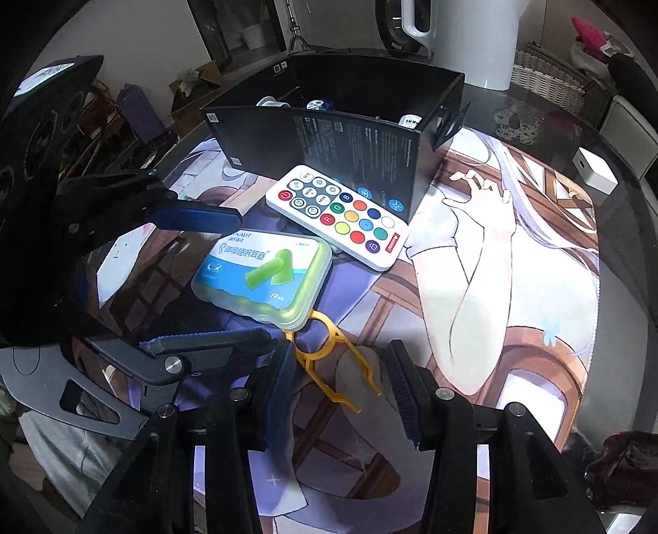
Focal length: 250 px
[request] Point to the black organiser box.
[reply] (329, 136)
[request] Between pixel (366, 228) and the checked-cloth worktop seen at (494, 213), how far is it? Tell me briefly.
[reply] I don't see any checked-cloth worktop in this image.
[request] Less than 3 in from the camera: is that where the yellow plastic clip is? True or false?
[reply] false
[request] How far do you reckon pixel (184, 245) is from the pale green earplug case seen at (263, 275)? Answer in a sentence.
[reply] The actual distance between pixel (184, 245) and the pale green earplug case seen at (263, 275) is close to 4.2 in.
